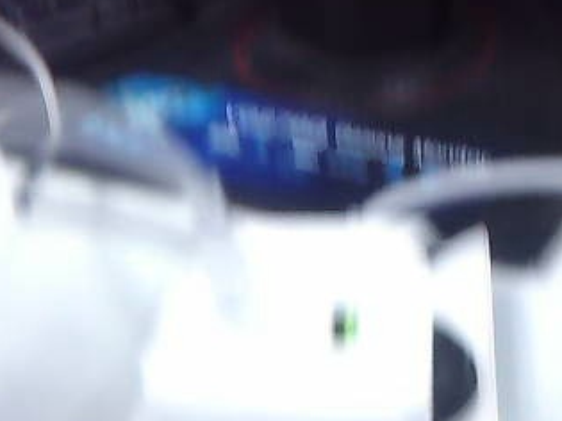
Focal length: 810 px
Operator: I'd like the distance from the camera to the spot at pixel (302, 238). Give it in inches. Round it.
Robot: 6 inches
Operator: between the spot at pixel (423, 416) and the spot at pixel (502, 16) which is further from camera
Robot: the spot at pixel (502, 16)
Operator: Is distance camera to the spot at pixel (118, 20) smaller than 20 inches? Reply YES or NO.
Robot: YES
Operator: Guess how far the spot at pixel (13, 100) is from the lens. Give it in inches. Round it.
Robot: 15 inches
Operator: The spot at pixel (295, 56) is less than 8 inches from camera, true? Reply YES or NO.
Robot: NO
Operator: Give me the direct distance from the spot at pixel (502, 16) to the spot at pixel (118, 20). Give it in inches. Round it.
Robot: 7 inches
